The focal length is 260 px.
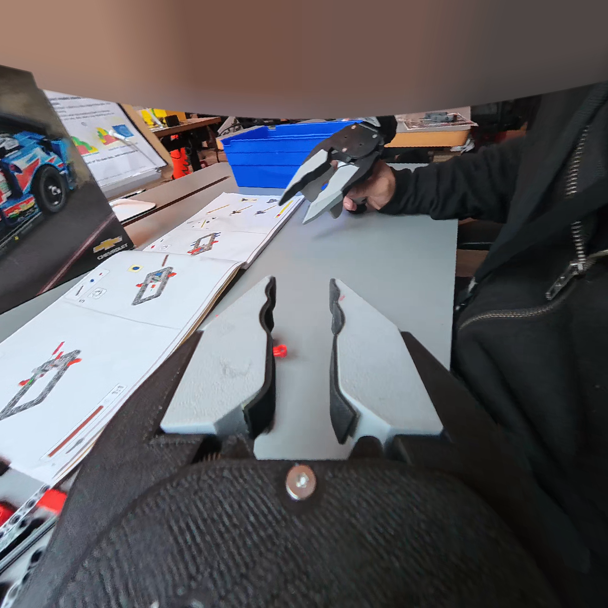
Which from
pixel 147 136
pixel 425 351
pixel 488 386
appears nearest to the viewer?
pixel 425 351

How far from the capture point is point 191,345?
0.09m

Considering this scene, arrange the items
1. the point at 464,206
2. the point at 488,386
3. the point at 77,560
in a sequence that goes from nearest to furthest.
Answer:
the point at 77,560 < the point at 488,386 < the point at 464,206

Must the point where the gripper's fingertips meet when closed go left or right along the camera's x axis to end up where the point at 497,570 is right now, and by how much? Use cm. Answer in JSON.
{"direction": "right", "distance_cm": 3.0}

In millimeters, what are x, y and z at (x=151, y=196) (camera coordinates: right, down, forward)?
(-386, -273, 647)

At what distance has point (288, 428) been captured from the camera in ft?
0.58

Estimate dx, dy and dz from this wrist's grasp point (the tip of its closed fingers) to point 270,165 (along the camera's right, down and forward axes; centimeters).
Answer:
(-7.3, -29.4, 41.6)

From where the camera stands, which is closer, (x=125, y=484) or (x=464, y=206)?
(x=125, y=484)

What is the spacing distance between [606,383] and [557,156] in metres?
0.16

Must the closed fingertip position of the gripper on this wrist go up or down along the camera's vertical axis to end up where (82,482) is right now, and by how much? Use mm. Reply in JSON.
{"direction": "down", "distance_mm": 52}

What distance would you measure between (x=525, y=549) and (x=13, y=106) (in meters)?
0.50

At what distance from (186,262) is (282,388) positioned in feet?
0.79

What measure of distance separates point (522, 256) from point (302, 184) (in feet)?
0.93

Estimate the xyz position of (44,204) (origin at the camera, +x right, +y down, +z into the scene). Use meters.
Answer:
(-0.326, -0.124, 0.320)

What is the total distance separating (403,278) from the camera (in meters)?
0.30

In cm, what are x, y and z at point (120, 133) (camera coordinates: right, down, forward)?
(-35.8, -33.3, 49.7)

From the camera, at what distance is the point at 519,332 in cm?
17.1

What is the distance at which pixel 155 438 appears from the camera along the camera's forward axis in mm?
61

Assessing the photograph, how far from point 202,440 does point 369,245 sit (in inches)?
13.49

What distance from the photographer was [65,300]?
306 millimetres

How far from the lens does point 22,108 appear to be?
283mm

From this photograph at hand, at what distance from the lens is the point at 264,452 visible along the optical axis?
0.17 metres

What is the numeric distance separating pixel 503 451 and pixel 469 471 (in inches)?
0.43

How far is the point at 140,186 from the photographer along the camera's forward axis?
0.50 m

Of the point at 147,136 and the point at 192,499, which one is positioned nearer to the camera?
the point at 192,499

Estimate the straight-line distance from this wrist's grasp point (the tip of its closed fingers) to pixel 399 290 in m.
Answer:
0.17

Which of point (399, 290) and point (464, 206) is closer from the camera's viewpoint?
point (399, 290)
